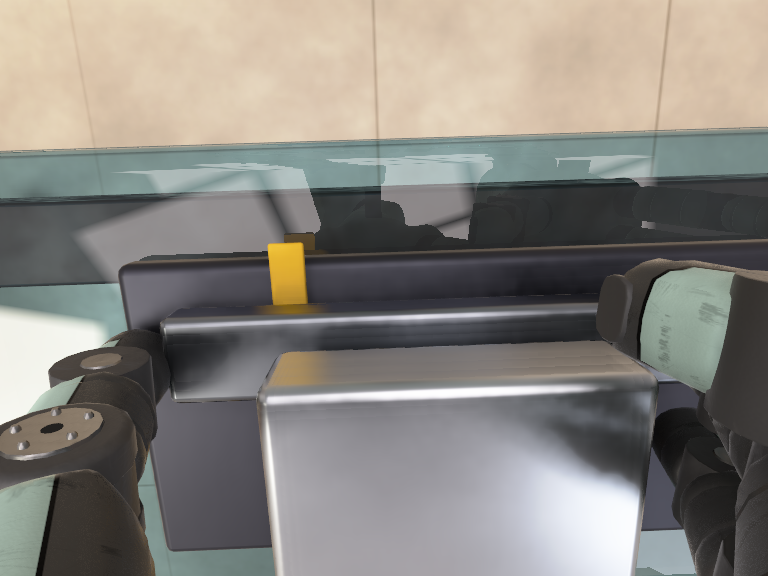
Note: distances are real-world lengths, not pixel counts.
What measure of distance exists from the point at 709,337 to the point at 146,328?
0.161 meters

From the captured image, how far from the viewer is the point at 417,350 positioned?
0.422 feet

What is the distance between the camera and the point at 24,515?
2.60 inches

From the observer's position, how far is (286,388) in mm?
109

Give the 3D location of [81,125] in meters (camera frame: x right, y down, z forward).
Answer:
(-0.579, -0.311, 0.862)

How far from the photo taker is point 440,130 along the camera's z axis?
87.9 centimetres

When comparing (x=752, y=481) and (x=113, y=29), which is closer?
(x=752, y=481)

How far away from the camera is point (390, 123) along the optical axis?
0.874 meters

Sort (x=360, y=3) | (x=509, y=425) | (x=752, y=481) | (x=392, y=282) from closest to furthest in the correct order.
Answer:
(x=752, y=481)
(x=509, y=425)
(x=392, y=282)
(x=360, y=3)

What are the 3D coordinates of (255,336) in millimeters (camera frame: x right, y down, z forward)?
(-41, 15, 143)

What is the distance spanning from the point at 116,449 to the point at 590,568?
0.121 meters

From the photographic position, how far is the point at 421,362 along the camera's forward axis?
0.395ft

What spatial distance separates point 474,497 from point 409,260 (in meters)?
0.076

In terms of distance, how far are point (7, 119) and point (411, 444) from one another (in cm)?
109.9

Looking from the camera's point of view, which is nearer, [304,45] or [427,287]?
[427,287]

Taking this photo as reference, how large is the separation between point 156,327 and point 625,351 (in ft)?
0.478

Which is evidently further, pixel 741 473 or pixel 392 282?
pixel 392 282

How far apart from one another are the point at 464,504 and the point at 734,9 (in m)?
1.119

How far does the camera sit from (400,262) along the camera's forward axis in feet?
0.509

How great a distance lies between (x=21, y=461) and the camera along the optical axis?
0.078 m

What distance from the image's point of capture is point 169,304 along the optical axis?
0.514 ft

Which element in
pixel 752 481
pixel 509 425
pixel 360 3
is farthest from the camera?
pixel 360 3

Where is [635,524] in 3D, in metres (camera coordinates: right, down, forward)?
(0.066, 0.062, 0.118)
